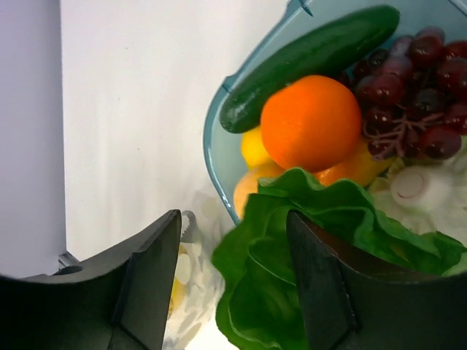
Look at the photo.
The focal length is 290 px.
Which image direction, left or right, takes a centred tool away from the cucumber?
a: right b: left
b
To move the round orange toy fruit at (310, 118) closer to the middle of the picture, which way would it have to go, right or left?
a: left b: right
a
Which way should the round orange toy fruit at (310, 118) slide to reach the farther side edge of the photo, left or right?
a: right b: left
b
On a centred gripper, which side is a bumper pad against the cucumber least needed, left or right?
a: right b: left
b
